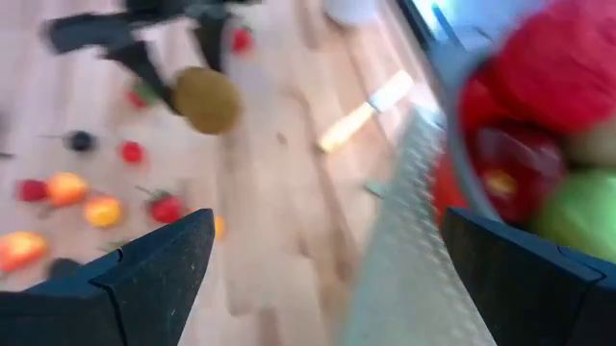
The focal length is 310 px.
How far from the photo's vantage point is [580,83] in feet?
0.497

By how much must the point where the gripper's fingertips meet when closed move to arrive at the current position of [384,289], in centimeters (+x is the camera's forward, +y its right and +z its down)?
(9.0, 3.9, 5.7)

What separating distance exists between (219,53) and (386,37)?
0.346 meters

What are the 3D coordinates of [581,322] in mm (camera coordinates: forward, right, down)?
(61, 54, 30)

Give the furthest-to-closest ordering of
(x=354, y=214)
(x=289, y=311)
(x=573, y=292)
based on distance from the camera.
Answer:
(x=354, y=214), (x=289, y=311), (x=573, y=292)

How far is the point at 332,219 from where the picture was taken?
1.193ft

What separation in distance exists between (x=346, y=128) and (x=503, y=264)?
34.9cm

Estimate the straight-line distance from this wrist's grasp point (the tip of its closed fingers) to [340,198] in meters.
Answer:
0.272

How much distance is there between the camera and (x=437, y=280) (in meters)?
0.208

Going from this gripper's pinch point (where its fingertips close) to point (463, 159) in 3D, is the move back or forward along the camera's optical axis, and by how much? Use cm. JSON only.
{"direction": "forward", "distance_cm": 4.5}

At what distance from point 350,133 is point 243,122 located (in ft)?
0.476

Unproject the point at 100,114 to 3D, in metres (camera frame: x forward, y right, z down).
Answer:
(0.382, -0.253, -0.069)

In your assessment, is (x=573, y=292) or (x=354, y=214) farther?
(x=354, y=214)

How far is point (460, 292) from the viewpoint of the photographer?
8.12 inches

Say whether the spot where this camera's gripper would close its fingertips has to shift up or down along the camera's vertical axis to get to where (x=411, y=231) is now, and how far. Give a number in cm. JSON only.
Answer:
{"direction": "down", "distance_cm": 2.4}

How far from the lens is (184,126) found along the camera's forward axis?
39.4cm

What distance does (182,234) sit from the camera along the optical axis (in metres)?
0.084

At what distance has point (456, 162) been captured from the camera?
154 millimetres

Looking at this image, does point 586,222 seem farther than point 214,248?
No

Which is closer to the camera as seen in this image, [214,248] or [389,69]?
[214,248]

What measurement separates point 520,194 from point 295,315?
22.5 centimetres

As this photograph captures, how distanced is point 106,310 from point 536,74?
20.2cm

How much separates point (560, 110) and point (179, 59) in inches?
17.45

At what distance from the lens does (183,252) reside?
8.5 centimetres

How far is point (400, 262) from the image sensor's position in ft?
0.688

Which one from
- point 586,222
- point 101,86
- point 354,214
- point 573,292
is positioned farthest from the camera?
point 101,86

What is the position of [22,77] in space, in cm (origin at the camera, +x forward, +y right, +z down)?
(39.1, -35.7, -11.8)
